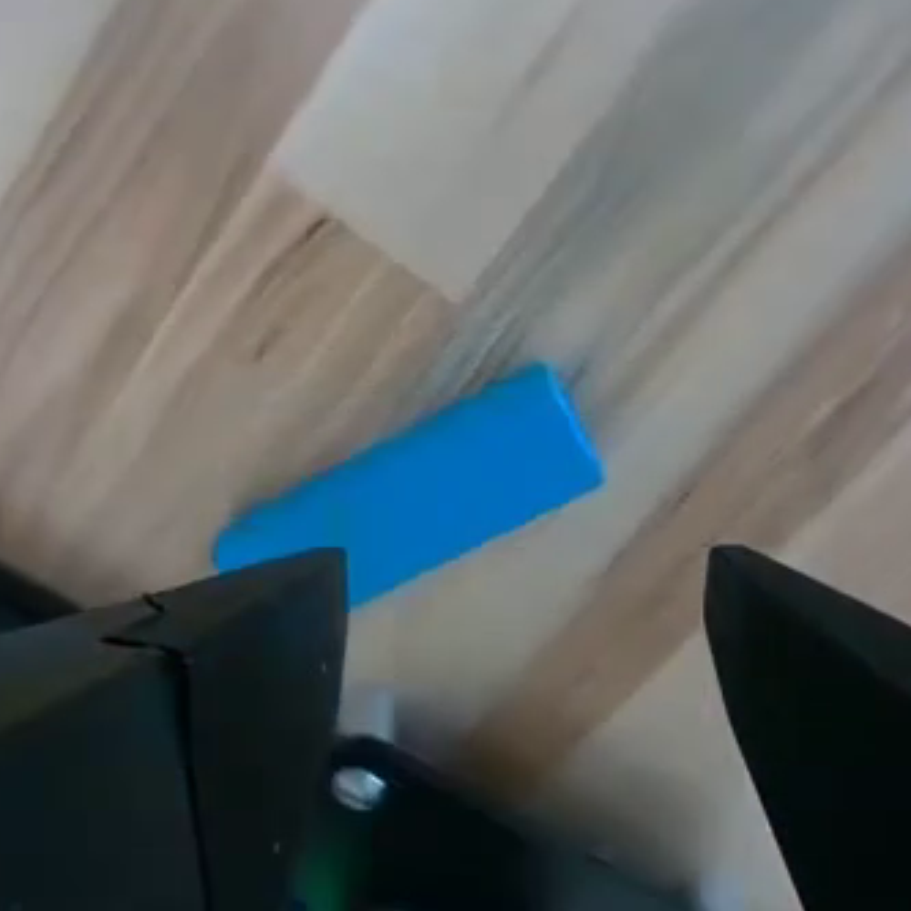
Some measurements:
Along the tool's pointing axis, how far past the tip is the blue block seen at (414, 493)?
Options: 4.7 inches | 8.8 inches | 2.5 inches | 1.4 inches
2.5 inches
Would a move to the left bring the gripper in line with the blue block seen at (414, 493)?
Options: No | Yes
Yes
